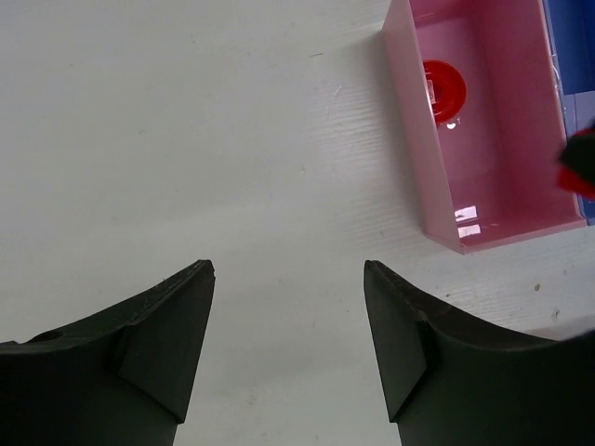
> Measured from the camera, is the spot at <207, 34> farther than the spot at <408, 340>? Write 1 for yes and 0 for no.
1
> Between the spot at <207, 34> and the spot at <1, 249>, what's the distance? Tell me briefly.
Estimated: 25.1 centimeters.
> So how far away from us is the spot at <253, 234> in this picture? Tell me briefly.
Estimated at 29.5 centimeters.
